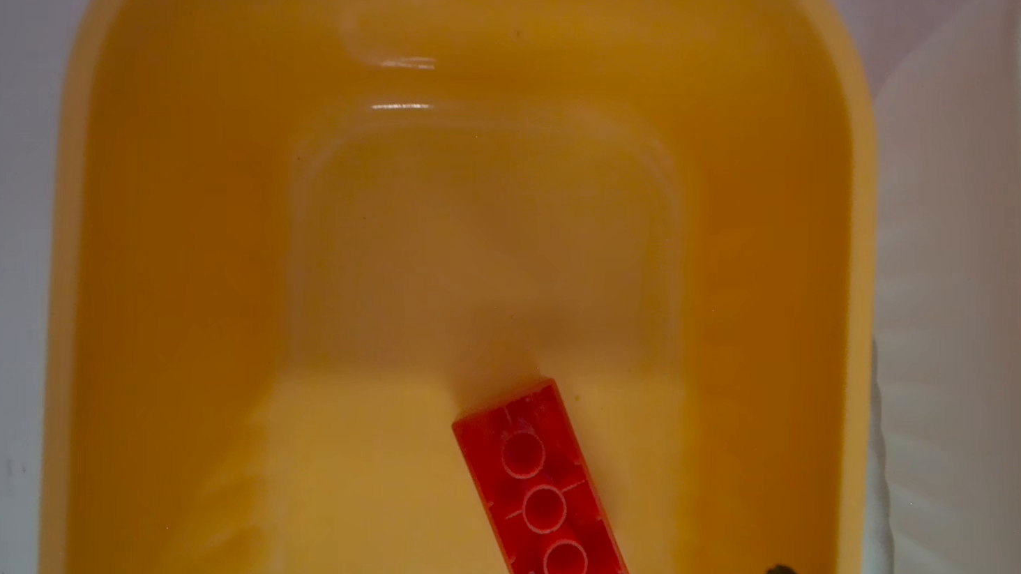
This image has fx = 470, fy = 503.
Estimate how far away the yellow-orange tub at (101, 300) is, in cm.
9.3
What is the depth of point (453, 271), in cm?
15.5
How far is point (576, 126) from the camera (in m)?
0.153
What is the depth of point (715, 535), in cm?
14.1
